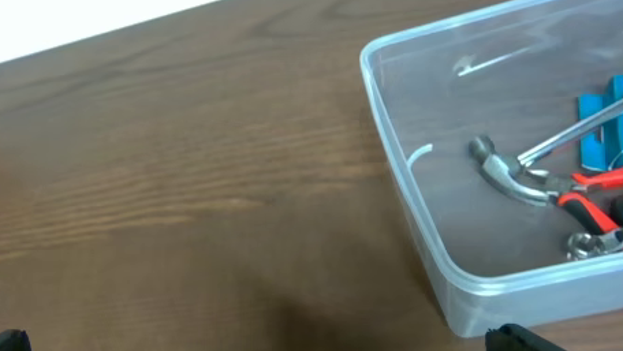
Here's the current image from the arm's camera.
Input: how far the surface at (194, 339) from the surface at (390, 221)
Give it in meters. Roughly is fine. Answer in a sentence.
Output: The segment joining the surface at (194, 339) and the surface at (390, 221) has a length of 0.16 m.
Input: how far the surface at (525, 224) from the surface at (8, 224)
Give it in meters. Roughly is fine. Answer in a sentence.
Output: The segment joining the surface at (525, 224) and the surface at (8, 224) has a length of 0.44 m.
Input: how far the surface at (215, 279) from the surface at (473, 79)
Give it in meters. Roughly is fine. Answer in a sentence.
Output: The segment joining the surface at (215, 279) and the surface at (473, 79) has a length of 0.24 m.
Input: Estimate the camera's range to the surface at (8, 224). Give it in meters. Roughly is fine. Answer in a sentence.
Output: Seen from the camera, the surface at (8, 224) lies at a depth of 0.40 m.
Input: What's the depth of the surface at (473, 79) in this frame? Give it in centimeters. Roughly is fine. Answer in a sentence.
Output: The distance from the camera to the surface at (473, 79) is 34 cm.
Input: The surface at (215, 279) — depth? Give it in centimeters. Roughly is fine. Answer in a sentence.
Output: The surface at (215, 279) is at a depth of 33 cm.
